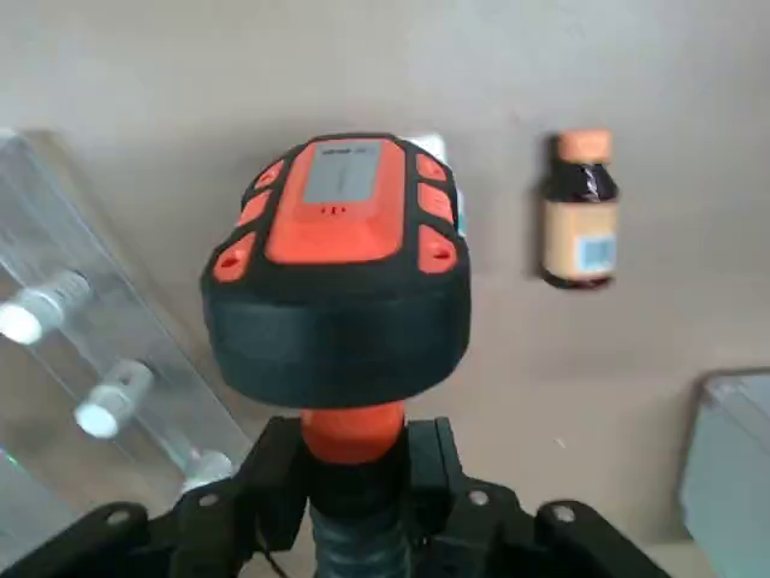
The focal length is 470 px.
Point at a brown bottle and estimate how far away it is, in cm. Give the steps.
Pixel: (581, 192)
Opposite edges: (578, 288), (582, 131)
Size in the image = √((582 - 578)² + (288 - 131)²) = 157 px
Real size ≈ 9.9 cm
Depth = focal length · real size / size in the image = 470 · 9.9 / 157 = 29.6 cm
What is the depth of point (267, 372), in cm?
8.7
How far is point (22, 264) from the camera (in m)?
0.33
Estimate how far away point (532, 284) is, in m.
0.34
